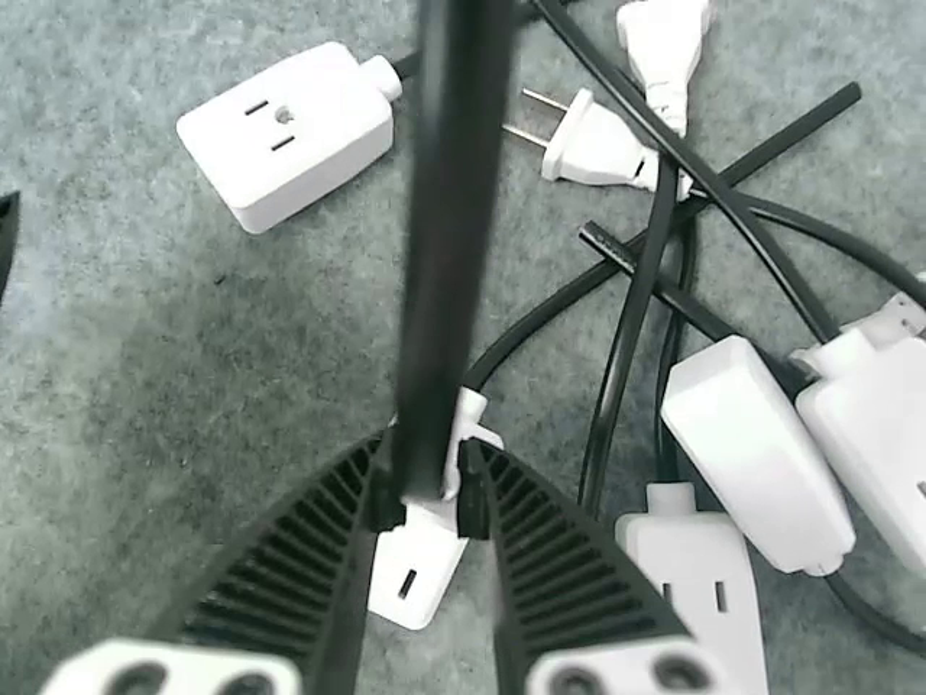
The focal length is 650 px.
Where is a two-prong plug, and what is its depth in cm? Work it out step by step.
Position in the image: (601, 144)
Endpoints: (577, 182), (586, 89)
Size in the image = sqrt((586 - 577)^2 + (182 - 89)^2) = 93 px
True size ≈ 2.4 cm
Distance from the camera = focal length * true size / size in the image = 650 * 2.4 / 93 = 16.8 cm
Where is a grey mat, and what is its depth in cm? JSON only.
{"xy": [129, 333], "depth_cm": 17.9}
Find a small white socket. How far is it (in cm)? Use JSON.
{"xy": [414, 571], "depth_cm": 15.3}
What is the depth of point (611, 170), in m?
0.169
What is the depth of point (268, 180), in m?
0.159
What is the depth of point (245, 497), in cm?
17.2
